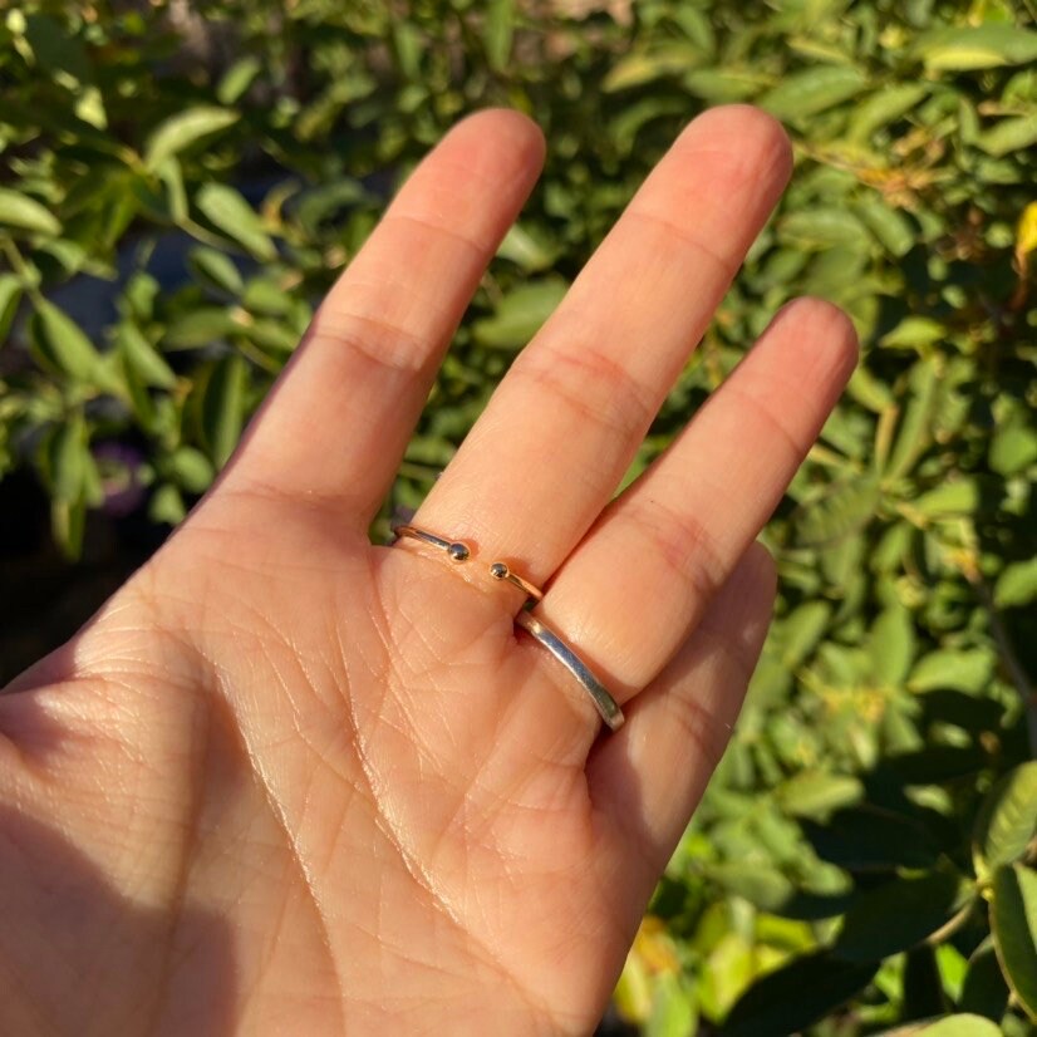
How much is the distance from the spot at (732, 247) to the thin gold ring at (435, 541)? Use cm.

6 cm.

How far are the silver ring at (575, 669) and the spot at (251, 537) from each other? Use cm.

4 cm.

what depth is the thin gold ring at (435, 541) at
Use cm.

24 cm.

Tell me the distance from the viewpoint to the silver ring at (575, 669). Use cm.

24 cm.

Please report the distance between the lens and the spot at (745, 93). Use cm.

27 cm.

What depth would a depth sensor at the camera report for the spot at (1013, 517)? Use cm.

26 cm.

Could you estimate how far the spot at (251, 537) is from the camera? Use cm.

23 cm.

